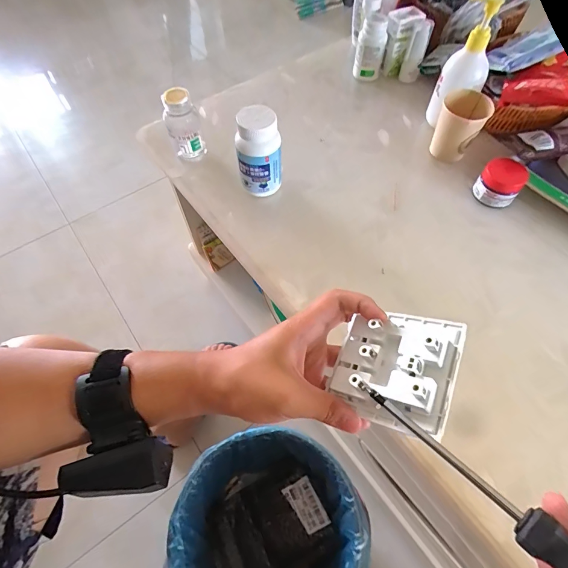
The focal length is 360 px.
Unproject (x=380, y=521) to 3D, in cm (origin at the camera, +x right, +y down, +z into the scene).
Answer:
(20.0, 49.4, 73.8)

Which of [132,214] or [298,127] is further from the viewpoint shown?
[132,214]

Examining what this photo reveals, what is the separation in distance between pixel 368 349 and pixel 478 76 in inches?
19.49

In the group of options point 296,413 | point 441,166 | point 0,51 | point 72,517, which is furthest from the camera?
point 0,51

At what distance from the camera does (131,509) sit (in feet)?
2.267

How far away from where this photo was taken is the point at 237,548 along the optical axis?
1.880 ft

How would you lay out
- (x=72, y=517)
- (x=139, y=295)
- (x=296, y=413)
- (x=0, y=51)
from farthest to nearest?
(x=0, y=51)
(x=139, y=295)
(x=72, y=517)
(x=296, y=413)

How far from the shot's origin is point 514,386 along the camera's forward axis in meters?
0.391

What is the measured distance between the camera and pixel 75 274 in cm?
92.0

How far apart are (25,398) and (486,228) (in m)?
0.542

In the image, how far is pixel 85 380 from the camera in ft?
0.813

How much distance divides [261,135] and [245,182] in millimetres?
77

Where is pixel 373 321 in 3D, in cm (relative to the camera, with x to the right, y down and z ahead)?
(6.5, 2.7, 25.7)

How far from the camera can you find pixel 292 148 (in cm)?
56.7

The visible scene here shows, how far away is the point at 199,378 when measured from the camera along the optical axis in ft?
0.814

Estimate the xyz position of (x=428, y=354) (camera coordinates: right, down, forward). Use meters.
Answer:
(0.094, 0.046, 0.231)

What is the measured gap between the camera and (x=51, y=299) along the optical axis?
897mm

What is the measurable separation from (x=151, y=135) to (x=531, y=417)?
629 millimetres

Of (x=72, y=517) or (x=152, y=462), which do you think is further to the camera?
(x=72, y=517)

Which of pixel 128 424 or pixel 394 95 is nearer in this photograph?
pixel 128 424

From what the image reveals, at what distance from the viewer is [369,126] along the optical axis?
1.973ft

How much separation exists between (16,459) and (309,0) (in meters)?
1.904

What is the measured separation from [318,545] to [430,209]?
54.0cm
